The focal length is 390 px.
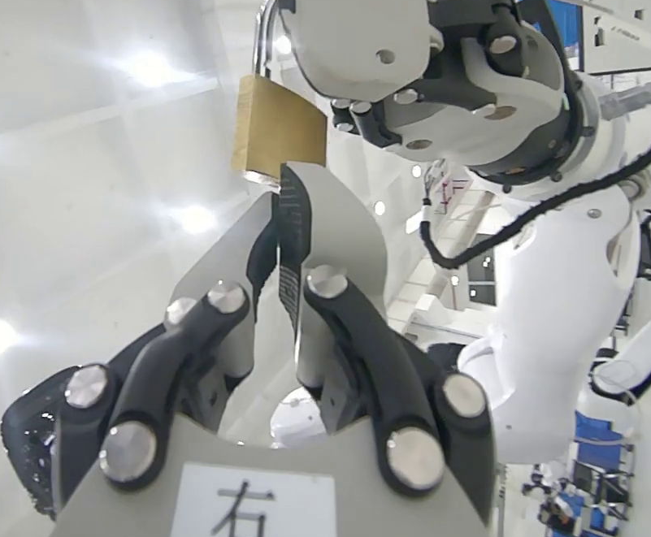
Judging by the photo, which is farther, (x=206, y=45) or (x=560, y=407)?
(x=206, y=45)

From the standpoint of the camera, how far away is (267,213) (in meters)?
0.124

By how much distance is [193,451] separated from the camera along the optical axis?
66 millimetres

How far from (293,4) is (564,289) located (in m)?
0.345

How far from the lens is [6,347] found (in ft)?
7.510

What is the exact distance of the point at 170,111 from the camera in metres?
2.922

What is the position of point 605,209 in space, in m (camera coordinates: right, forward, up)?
(0.218, 0.329, 0.047)

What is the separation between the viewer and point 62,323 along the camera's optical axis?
8.434 feet

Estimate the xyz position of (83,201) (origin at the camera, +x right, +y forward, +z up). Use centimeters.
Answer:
(-171.0, 251.7, 45.1)

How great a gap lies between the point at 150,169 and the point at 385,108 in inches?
124.07

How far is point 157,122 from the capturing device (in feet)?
9.336

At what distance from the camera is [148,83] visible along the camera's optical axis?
2693 mm

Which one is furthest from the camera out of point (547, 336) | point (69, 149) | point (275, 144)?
point (69, 149)

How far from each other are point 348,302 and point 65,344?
317.4 cm

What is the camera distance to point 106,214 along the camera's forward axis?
268.5cm

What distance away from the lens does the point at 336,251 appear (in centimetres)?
10.3

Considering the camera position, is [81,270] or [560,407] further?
[81,270]

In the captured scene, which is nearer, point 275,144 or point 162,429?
point 162,429

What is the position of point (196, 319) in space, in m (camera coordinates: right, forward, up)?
(-0.027, 0.085, -0.012)

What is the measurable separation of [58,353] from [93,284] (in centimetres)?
52.3

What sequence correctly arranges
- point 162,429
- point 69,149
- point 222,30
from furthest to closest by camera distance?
1. point 222,30
2. point 69,149
3. point 162,429

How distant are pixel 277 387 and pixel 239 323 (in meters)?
4.849

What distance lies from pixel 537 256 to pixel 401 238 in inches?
237.76
